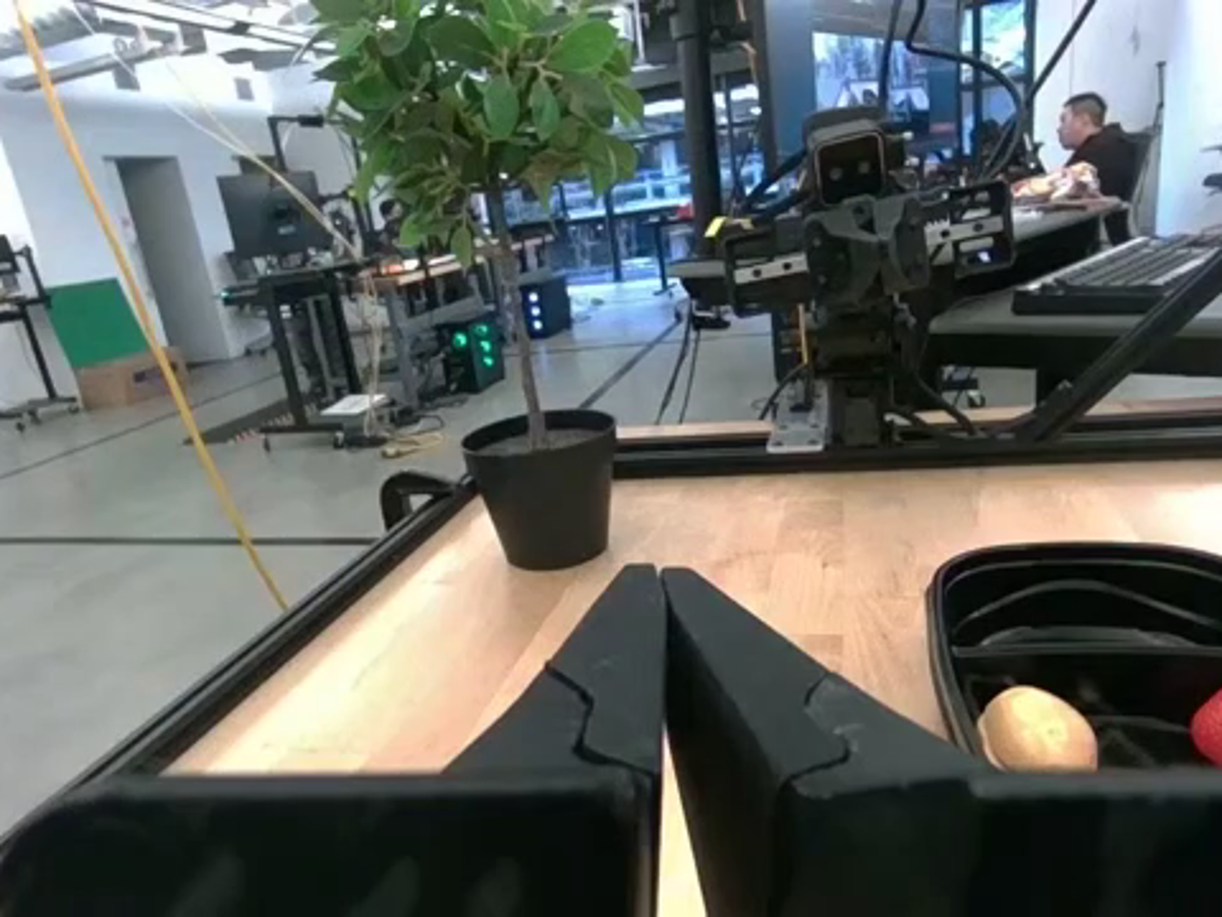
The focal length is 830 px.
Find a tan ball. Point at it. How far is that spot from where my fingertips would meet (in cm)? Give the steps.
Where the fingertips would meet: at (666, 609), depth ≈ 11.0 cm
Tan ball: at (1034, 729), depth ≈ 32.3 cm
Ahead = object depth - fingertip depth = 32.3 - 11.0 = 21.3 cm
Right of the fingertips ≈ 16.6 cm
Down from the fingertips ≈ 8.5 cm
Distance = √(ahead² + right² + down²) = √(21.3² + 16.6² + 8.5²) = 28.3 cm
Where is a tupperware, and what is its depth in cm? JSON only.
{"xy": [1116, 592], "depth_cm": 41.0}
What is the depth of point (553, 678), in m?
0.074
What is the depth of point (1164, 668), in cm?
35.1
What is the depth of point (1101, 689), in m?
0.359
